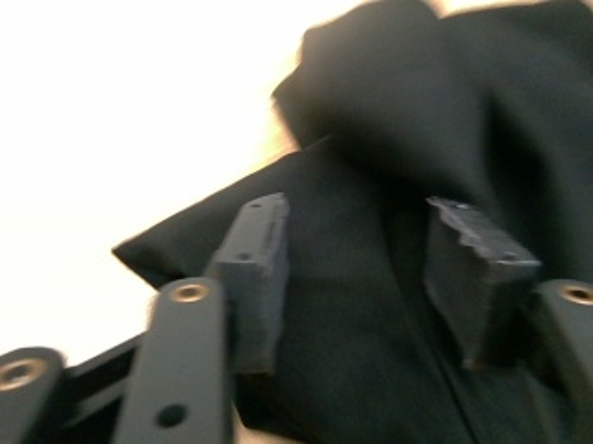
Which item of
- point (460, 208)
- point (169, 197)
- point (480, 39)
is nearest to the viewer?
point (460, 208)

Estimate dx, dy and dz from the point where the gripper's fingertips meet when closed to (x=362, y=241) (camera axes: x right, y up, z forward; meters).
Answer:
(0.007, -0.005, 0.026)

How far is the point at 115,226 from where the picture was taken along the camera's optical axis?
0.442ft

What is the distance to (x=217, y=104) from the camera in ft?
0.562

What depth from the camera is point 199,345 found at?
0.060 m

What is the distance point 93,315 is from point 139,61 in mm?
109

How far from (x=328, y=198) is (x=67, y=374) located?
3.97 inches

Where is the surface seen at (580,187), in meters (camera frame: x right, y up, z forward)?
(0.131, 0.016, 0.177)

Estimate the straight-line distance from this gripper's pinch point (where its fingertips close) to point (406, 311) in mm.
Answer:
33

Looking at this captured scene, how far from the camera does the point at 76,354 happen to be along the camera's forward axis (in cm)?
11.9

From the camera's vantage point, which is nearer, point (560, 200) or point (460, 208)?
point (460, 208)

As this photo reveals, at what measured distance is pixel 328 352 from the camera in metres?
0.110

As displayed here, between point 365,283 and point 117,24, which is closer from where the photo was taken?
point 365,283

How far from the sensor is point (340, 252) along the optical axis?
132 mm

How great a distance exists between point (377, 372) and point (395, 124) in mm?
79

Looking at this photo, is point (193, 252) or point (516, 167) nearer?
point (193, 252)

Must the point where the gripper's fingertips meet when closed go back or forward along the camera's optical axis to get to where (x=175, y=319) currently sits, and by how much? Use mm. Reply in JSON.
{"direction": "back", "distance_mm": 45}

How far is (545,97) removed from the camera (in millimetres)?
202

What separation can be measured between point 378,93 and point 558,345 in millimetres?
107

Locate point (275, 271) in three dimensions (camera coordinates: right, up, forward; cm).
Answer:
(-0.4, -1.1, 8.8)

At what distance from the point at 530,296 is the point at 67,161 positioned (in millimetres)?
150

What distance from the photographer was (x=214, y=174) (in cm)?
15.4

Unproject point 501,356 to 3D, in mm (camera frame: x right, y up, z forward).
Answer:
(40, -26, 76)

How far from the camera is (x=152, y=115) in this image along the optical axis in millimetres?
163

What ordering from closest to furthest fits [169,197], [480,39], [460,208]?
[460,208], [169,197], [480,39]

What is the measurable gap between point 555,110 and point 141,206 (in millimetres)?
201

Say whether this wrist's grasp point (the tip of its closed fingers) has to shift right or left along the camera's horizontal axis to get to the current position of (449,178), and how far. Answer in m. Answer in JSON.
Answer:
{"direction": "right", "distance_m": 0.033}
